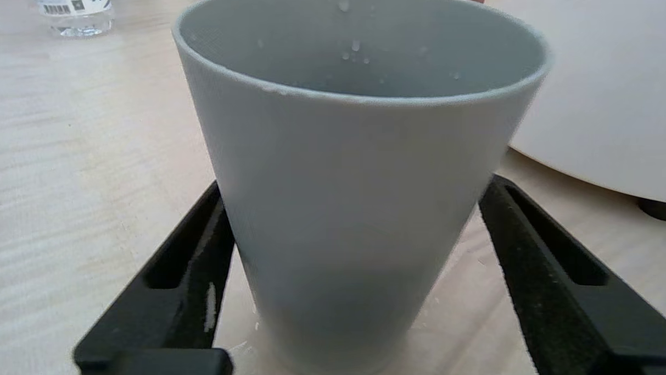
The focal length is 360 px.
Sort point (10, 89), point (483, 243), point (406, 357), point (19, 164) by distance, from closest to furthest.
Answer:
point (406, 357), point (483, 243), point (19, 164), point (10, 89)

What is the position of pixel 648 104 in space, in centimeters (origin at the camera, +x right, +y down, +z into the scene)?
(16.1, -4.2, 18.3)

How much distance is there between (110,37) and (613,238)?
1.656ft

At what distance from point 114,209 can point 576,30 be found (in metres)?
0.271

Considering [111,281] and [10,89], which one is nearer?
[111,281]

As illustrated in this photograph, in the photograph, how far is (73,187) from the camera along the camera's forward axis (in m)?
0.213

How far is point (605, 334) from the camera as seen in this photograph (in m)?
0.068

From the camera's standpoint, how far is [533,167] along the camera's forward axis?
0.798ft

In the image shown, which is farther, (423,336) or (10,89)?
(10,89)

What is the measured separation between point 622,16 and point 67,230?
0.987 ft

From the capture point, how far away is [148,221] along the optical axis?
0.193 m

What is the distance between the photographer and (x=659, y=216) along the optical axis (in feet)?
0.688

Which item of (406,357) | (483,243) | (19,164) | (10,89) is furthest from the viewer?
(10,89)

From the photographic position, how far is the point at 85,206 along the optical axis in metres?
0.201

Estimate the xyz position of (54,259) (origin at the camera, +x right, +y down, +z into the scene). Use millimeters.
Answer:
(-137, 35, 172)

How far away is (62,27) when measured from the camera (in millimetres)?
406

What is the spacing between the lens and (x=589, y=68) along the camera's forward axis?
0.192 m

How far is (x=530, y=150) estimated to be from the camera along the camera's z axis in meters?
0.232

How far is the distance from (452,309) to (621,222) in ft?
0.420

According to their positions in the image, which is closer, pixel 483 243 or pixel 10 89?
pixel 483 243

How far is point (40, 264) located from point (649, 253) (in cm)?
30.7

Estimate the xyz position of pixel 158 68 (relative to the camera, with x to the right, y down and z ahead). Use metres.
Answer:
(-0.172, -0.118, 0.352)
